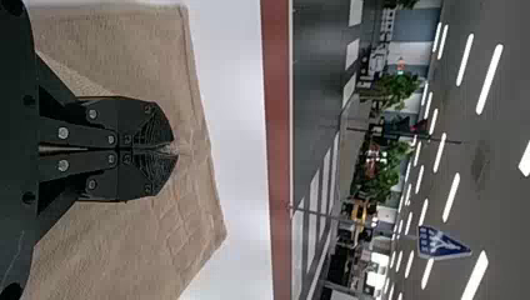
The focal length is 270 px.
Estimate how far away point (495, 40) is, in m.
5.012
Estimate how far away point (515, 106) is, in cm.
381.7
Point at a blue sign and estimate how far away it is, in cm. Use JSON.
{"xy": [439, 246], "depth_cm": 280.0}
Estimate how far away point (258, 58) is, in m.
0.462
